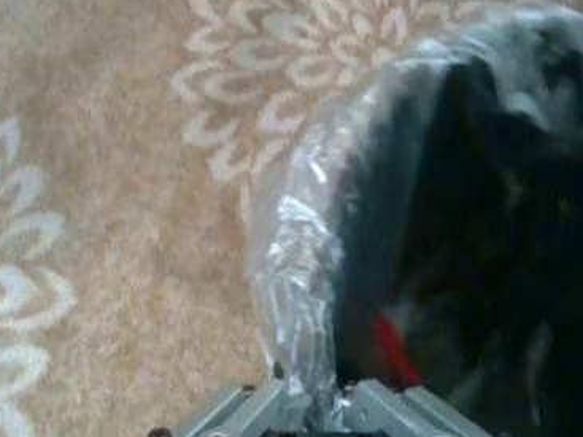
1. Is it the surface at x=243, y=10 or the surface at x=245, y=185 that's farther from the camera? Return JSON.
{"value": "surface at x=243, y=10"}
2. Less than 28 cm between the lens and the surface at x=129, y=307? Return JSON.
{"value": false}
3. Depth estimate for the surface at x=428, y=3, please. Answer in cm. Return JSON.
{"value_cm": 58.5}
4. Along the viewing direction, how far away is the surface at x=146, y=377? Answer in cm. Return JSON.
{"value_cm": 39.7}
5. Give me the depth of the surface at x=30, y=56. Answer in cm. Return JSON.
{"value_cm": 51.5}
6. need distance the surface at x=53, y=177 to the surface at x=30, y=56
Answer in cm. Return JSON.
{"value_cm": 12.0}
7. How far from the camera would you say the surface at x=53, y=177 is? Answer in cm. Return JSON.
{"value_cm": 46.2}
